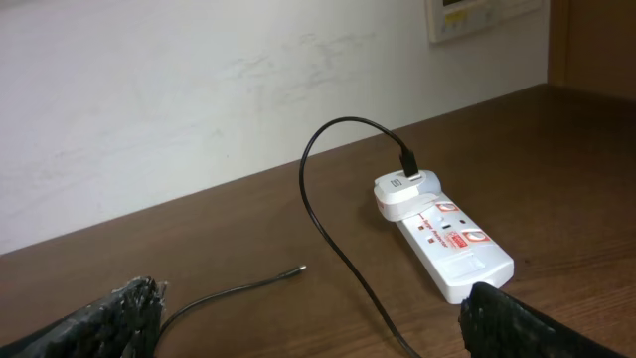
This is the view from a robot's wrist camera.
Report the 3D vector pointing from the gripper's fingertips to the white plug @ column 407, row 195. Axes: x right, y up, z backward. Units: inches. (3.9, 0.7, -9.8)
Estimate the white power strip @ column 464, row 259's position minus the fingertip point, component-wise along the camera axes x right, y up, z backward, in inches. (5.2, -1.5, -7.5)
